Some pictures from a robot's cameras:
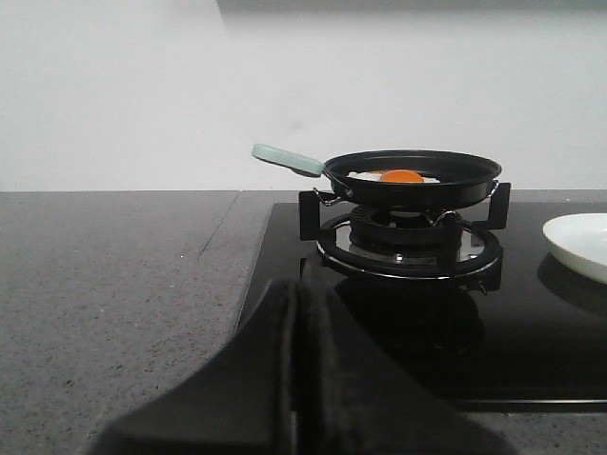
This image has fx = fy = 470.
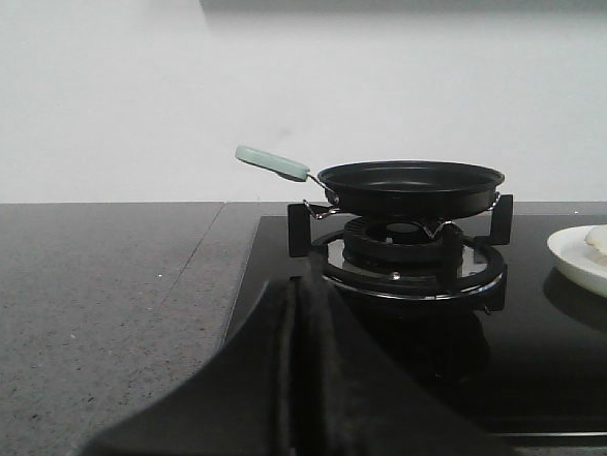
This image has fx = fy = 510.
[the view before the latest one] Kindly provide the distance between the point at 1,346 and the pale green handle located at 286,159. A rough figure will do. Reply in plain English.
The distance is about 238 millimeters.
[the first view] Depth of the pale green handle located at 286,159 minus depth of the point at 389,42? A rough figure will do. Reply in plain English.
Close to -295 millimeters.
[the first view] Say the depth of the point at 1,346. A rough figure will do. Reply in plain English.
Around 321 millimeters.
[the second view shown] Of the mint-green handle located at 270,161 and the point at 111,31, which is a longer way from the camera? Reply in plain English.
The point at 111,31 is the more distant one.
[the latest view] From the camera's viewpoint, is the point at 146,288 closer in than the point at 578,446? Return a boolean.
False
